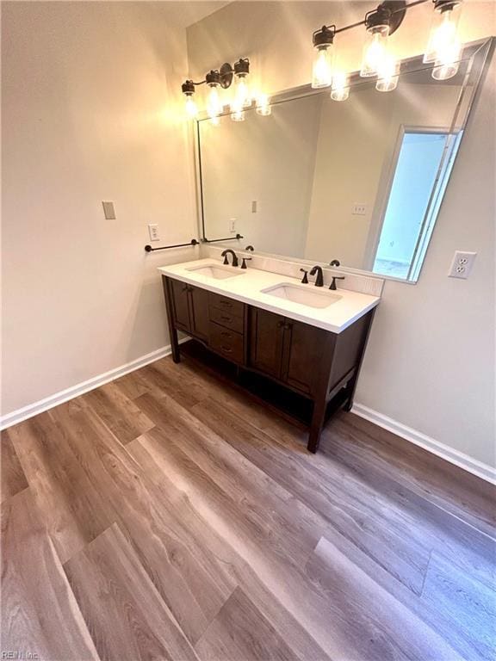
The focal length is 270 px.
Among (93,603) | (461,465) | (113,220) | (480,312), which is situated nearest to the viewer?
(93,603)

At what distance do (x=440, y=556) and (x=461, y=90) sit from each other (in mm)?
1911

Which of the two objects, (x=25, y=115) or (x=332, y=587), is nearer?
(x=332, y=587)

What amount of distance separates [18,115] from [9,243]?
62 centimetres

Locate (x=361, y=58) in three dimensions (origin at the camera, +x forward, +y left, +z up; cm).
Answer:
(126, -52, 126)

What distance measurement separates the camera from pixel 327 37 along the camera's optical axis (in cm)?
118

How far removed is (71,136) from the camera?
1.52m

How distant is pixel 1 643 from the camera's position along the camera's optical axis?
0.89 meters

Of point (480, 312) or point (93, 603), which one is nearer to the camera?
point (93, 603)

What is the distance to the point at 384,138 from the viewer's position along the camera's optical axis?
1.35m

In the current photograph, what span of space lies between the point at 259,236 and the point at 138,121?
106cm

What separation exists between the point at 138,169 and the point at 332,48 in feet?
4.25

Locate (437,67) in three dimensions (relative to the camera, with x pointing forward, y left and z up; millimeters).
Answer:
(1097, -763, 1063)

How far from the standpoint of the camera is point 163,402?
6.32ft

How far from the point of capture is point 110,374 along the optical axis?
2143mm

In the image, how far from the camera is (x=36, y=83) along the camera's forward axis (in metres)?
1.35

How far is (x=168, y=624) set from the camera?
3.07ft

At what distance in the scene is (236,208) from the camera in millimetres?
2143

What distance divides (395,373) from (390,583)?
3.18 feet

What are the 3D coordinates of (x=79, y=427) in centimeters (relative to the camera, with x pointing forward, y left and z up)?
(173, 107, -62)

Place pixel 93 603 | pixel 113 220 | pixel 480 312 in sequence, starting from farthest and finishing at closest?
pixel 113 220 → pixel 480 312 → pixel 93 603

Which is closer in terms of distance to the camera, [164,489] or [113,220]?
[164,489]

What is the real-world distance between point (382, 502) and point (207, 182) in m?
2.42
